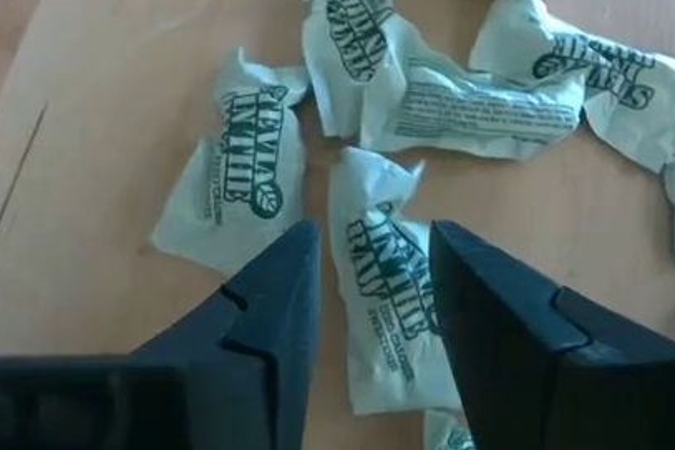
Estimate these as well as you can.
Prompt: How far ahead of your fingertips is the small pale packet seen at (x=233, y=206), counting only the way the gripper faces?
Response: approx. 1.0cm

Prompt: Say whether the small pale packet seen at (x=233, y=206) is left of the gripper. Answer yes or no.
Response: yes

